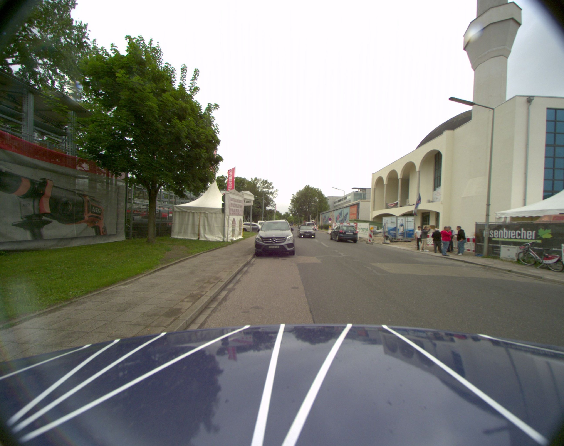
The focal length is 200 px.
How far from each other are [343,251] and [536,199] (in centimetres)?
1645

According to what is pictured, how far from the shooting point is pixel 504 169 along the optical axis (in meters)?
15.7

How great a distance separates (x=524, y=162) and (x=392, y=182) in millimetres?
23061

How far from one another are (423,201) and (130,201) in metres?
32.0

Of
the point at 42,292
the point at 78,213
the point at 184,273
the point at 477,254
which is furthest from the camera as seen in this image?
the point at 477,254

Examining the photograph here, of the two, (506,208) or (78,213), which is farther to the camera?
(506,208)

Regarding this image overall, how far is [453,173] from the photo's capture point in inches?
806

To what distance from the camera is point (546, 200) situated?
12.3 meters

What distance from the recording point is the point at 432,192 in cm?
2522

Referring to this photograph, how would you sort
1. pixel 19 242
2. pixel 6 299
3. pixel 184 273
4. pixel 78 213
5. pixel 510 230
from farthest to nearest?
pixel 510 230
pixel 78 213
pixel 19 242
pixel 184 273
pixel 6 299

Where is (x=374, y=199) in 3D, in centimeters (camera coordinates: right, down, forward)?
(1740, -493, 3787)

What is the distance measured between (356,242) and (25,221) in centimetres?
1864

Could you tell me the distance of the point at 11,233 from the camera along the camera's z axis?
253 inches

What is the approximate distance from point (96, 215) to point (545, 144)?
29.8 metres

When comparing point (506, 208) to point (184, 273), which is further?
point (506, 208)

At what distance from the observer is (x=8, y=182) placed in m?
6.36

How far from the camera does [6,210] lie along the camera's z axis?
249 inches

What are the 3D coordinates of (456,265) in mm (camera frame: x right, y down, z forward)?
(8039, 1844, 9187)

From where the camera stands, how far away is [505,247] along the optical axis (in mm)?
10003

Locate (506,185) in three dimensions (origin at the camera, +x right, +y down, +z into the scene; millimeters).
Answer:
(17440, -3085, 15463)

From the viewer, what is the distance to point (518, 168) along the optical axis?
49.4ft

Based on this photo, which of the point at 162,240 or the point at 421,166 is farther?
the point at 421,166

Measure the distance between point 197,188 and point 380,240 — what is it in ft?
65.4
